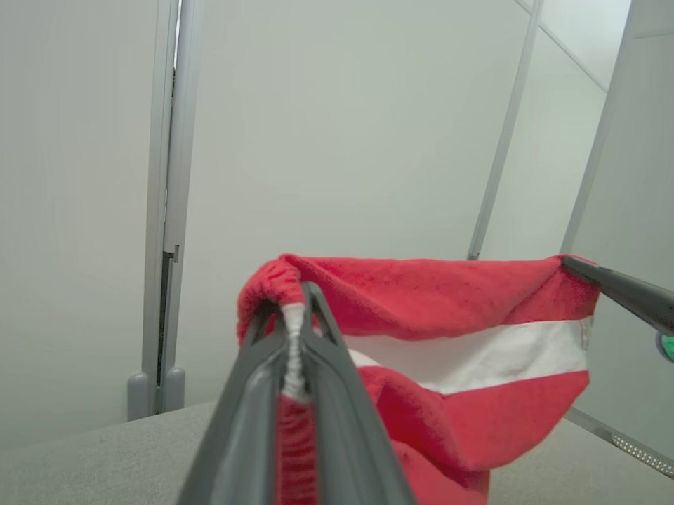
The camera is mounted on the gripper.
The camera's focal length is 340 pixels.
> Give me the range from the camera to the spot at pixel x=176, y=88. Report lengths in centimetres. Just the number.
56.5
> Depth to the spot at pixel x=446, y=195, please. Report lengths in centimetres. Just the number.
105.7
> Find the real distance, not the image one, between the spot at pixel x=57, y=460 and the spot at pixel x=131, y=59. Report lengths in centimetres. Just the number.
54.8
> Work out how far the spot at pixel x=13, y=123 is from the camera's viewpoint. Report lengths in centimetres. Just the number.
42.5
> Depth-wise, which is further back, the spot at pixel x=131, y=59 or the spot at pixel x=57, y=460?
spot at pixel x=131, y=59
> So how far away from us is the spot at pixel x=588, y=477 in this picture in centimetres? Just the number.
41.1
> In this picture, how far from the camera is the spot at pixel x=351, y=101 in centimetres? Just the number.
78.4
